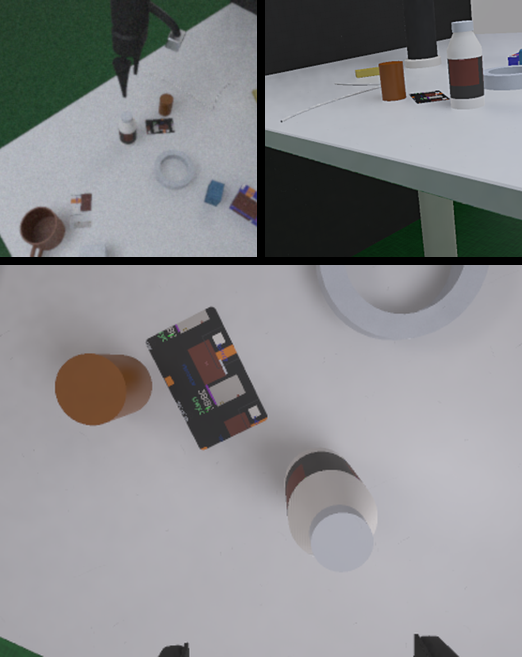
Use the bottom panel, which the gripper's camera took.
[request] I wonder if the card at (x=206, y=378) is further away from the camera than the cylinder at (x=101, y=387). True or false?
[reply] True
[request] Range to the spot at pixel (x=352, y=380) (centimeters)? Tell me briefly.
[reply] The spot at pixel (x=352, y=380) appears at a camera distance of 33.7 cm.
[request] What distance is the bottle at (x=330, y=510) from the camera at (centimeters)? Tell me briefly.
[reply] In camera coordinates, the bottle at (x=330, y=510) has a depth of 23.7 cm.
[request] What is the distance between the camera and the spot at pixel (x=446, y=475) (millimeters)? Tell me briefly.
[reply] The camera is separated from the spot at pixel (x=446, y=475) by 349 mm.
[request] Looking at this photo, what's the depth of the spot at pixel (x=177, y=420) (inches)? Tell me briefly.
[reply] Looking through the camera, the spot at pixel (x=177, y=420) is about 13.6 in away.
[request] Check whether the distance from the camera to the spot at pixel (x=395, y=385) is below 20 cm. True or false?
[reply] False
